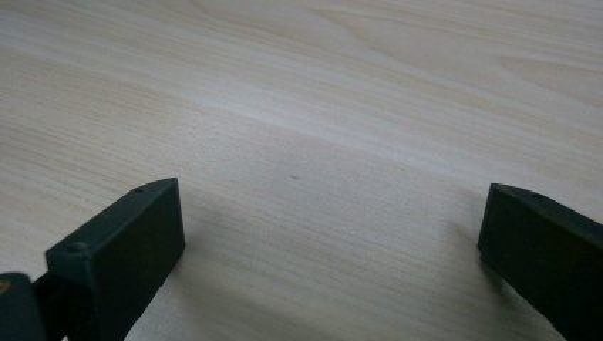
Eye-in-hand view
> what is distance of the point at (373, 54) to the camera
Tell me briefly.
Roughly 114 mm.
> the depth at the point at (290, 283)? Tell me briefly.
75 mm.
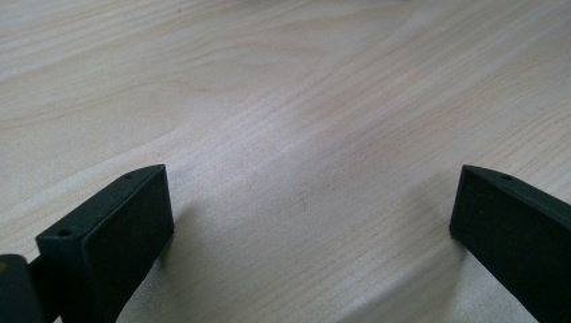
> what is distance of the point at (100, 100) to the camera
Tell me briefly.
Roughly 155 mm.
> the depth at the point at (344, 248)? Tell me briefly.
123 mm.
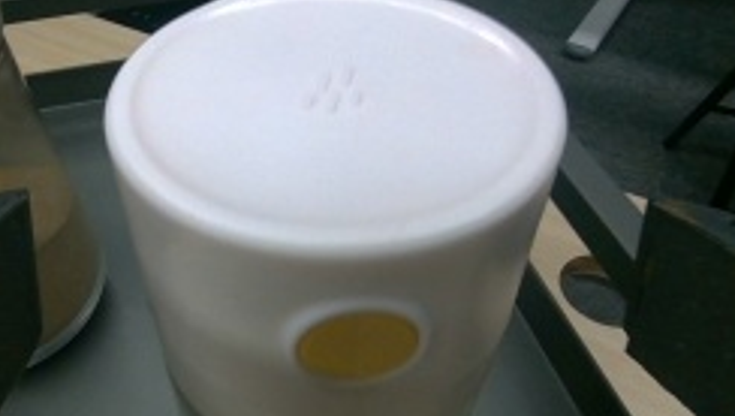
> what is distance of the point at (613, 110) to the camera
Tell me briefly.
Roughly 1861 mm.
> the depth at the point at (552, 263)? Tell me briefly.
406 mm.
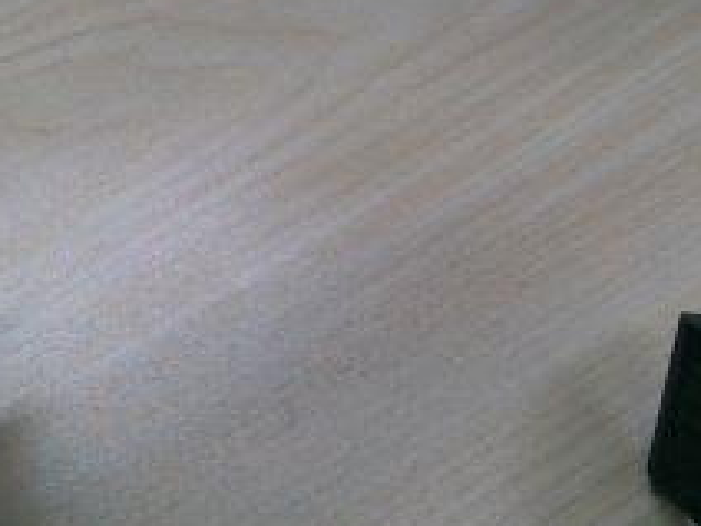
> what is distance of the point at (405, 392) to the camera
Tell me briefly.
Roughly 134 mm.
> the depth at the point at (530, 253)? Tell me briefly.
153 mm.
